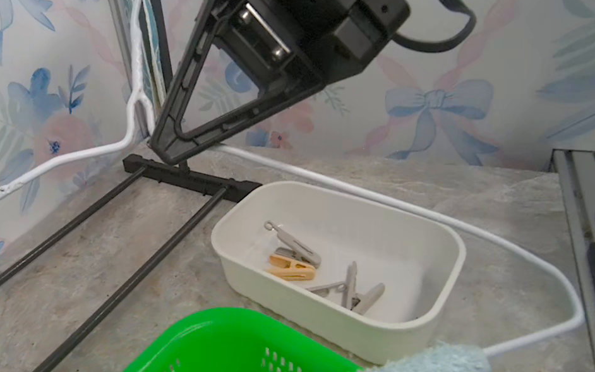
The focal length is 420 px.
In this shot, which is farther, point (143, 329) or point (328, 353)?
point (143, 329)

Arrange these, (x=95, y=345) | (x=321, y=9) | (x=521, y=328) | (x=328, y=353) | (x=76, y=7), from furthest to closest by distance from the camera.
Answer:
(x=76, y=7), (x=521, y=328), (x=95, y=345), (x=328, y=353), (x=321, y=9)

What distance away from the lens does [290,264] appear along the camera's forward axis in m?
0.538

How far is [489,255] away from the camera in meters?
0.570

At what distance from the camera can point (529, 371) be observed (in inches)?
17.72

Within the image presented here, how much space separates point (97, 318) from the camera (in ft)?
1.530

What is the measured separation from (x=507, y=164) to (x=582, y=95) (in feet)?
0.416

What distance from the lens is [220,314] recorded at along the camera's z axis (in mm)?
365

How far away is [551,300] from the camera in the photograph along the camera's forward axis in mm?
517

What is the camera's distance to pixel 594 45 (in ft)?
2.182

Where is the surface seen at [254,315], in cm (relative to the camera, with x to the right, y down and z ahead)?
(-3.9, 10.1, 36.6)

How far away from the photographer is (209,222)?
0.635 metres

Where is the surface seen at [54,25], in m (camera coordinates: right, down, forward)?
(-0.434, -0.272, 0.668)

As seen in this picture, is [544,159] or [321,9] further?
[544,159]

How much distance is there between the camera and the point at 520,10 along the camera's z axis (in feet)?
2.173

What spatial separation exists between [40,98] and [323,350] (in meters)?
0.618

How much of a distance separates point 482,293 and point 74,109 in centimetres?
68.4

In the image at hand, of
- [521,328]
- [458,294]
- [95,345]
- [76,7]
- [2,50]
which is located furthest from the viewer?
[76,7]

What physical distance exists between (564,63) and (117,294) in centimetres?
65.1

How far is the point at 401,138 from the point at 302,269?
0.360 meters

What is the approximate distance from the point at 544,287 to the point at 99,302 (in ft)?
1.611

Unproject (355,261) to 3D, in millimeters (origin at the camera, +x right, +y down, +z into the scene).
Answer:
(59, 82, 541)

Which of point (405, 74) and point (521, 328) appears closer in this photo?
point (521, 328)
